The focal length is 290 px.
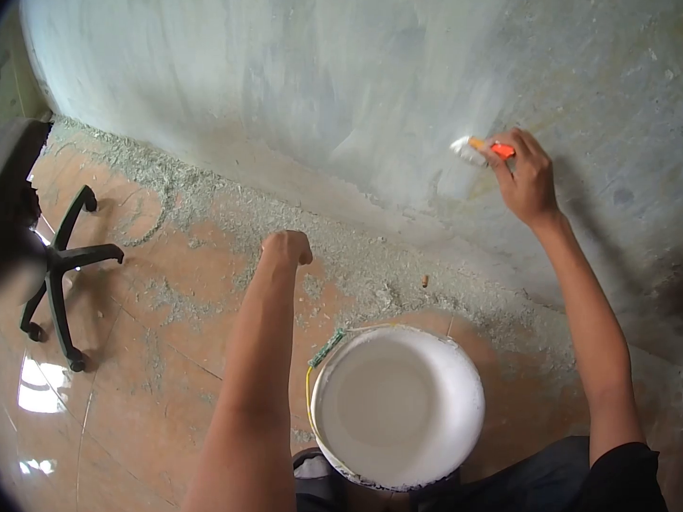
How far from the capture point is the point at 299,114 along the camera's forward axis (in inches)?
19.20

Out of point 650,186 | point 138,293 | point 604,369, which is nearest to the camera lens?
point 604,369

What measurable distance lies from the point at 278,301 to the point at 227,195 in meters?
0.56

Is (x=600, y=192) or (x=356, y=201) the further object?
(x=356, y=201)

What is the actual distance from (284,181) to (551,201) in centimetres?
59.4

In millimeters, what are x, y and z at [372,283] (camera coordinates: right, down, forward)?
(74, 66, 699)

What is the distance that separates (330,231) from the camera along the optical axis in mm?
744

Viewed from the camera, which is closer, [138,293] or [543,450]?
[543,450]

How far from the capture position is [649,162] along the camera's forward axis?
0.23m

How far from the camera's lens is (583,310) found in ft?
0.81

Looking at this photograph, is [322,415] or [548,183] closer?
[548,183]

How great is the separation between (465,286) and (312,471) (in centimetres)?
58.6

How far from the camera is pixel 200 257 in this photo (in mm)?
689

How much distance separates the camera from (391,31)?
29.2cm

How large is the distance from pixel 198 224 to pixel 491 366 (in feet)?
2.81

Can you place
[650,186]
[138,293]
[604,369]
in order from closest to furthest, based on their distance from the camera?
[604,369] → [650,186] → [138,293]

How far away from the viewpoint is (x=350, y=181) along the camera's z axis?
23.92 inches

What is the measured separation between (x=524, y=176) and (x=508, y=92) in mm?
144

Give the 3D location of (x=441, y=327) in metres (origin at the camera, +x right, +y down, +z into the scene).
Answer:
(0.242, 0.178, 0.671)

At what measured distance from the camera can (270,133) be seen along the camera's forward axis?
56.2 cm

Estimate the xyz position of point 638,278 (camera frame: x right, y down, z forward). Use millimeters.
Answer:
(693, 59, 415)

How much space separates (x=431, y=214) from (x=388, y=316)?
256 millimetres

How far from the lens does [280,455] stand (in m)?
0.18
